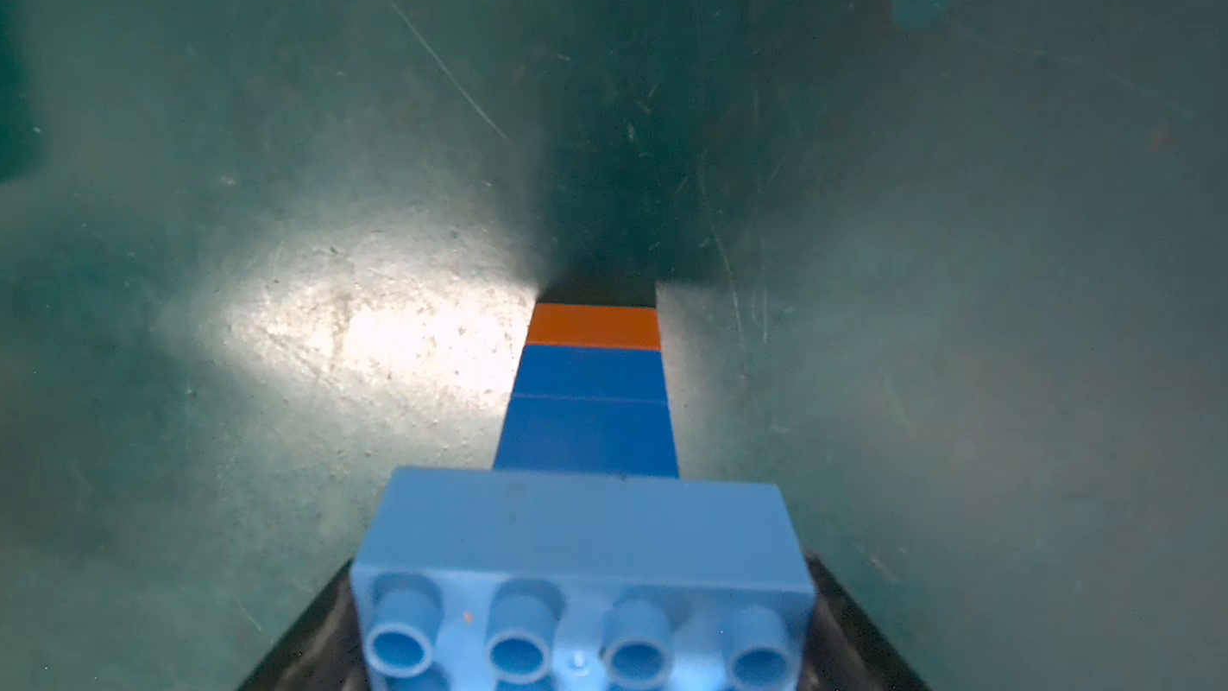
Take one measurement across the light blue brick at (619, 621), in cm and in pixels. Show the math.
True size: about 5.9 cm
Edge pixels: (358, 606), (804, 632)
Size in pixels = sqrt((804 - 358)^2 + (632 - 606)^2) = 447 px
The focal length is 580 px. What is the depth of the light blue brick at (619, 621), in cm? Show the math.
Depth = focal length * true size / size in pixels = 580 * 5.9 / 447 = 7.7 cm
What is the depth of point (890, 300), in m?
0.15
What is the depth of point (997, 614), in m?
0.18
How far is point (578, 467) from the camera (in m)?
0.10
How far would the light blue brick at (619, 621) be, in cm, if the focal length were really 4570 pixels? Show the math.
Depth = focal length * true size / size in pixels = 4570 * 5.9 / 447 = 60.3 cm
